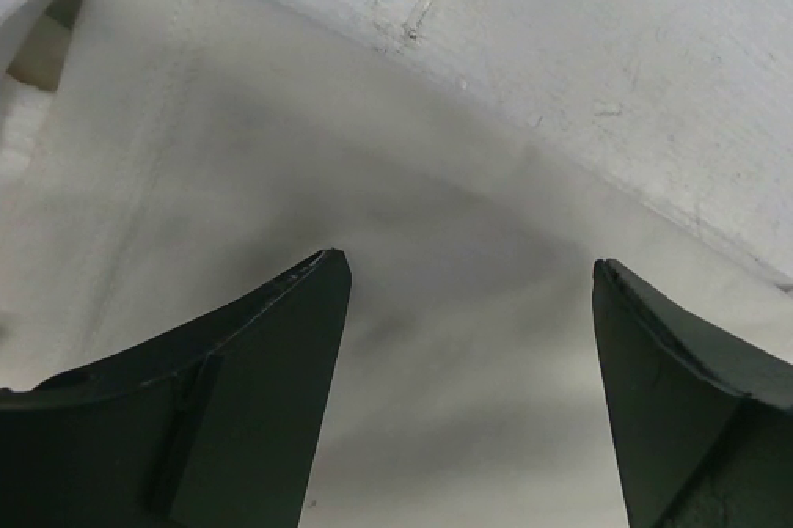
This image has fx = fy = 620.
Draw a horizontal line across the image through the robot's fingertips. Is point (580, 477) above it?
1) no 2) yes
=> 1)
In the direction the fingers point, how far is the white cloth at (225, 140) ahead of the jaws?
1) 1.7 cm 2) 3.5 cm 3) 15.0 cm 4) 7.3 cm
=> 1)
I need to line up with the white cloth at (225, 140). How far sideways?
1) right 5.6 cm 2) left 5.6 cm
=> 2)
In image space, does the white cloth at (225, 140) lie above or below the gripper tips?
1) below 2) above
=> 2)
